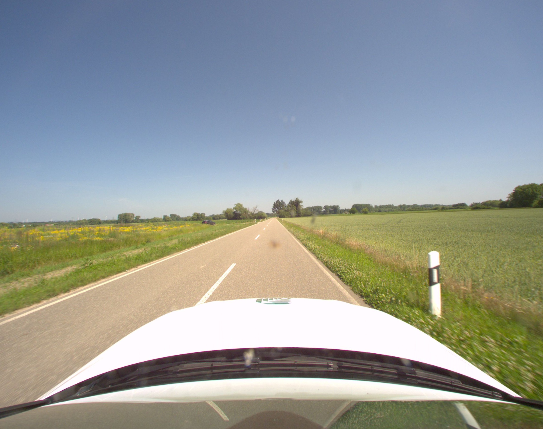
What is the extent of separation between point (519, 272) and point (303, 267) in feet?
20.8

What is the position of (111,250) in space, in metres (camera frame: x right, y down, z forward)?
(-11.04, 2.42, 14.76)

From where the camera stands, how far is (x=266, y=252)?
9204 millimetres

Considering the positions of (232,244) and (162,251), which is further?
(232,244)

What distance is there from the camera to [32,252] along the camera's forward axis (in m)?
9.68

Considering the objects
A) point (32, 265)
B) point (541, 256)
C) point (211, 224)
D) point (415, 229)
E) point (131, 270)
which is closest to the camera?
point (131, 270)

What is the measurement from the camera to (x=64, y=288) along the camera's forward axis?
4.64 metres

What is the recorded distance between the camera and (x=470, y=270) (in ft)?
22.3

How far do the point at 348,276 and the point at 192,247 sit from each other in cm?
894

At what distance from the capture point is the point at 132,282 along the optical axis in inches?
207

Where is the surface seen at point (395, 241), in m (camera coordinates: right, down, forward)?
(7.37, 1.59, 12.83)

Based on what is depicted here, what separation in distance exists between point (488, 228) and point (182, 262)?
22183mm

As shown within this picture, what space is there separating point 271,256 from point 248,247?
2.97 metres

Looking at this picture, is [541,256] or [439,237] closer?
[541,256]

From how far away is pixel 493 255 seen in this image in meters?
8.46

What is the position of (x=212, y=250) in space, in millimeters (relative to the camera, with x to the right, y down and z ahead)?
(-2877, 1700, 10376)

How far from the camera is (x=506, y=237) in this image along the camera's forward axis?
12278 mm

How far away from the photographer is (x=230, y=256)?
860 centimetres

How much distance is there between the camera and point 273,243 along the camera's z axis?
12.6m

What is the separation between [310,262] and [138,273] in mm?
5254

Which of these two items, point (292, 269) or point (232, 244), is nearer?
point (292, 269)

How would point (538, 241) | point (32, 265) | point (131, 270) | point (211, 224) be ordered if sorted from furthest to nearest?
point (211, 224), point (538, 241), point (32, 265), point (131, 270)

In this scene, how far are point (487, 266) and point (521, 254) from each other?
8.85ft
